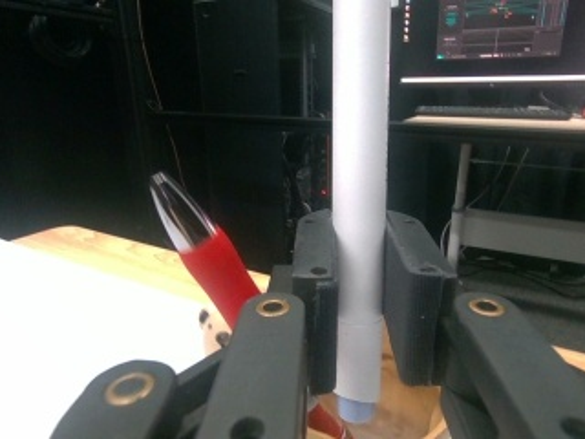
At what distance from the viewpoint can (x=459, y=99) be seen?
1344 millimetres

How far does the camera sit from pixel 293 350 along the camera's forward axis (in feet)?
0.19

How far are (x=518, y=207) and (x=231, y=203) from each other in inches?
47.35

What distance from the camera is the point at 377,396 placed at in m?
0.09

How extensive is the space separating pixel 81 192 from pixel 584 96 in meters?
1.56

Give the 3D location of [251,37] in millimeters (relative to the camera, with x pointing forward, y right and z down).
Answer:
(1309, -133, -597)

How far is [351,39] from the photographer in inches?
3.38

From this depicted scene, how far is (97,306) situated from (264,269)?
121.0cm

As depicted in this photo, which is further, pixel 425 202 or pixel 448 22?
pixel 425 202

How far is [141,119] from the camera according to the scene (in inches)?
49.28

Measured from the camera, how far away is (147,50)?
1237 mm

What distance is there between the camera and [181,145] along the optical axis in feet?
4.32

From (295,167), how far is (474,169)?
771mm

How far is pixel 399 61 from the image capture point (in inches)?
52.86

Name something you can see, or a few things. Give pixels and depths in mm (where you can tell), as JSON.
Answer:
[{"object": "upright white plastic pen", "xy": [359, 183], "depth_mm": 78}, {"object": "red pen", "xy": [200, 247]}]

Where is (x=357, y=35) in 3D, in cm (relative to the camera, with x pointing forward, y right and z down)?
(8.5, 1.4, -4.0)

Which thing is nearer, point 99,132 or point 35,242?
point 35,242

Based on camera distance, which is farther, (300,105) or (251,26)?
(300,105)
